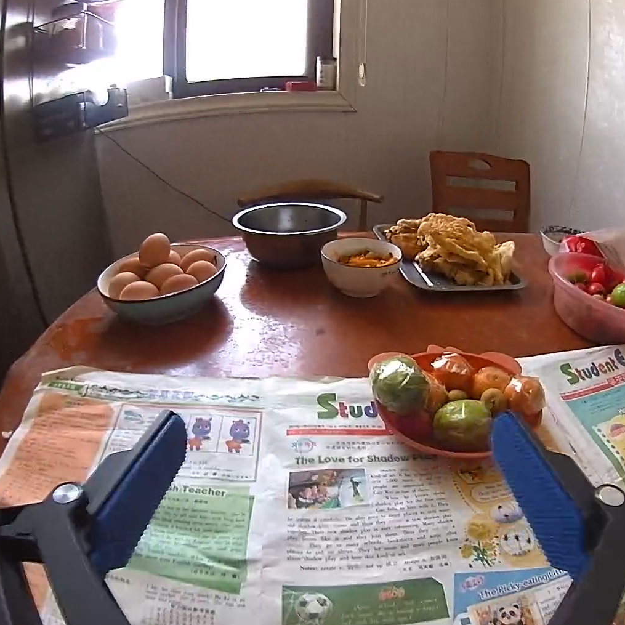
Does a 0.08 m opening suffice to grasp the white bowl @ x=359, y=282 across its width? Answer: no
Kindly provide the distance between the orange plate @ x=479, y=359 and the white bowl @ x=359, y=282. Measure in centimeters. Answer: I get 19.5 cm.
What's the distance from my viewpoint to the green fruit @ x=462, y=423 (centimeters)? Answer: It's 28.0 cm away.
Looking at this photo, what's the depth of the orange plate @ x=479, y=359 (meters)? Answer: The orange plate @ x=479, y=359 sits about 0.374 m away.
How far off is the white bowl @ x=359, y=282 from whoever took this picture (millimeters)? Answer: Roughly 502 mm from the viewpoint.
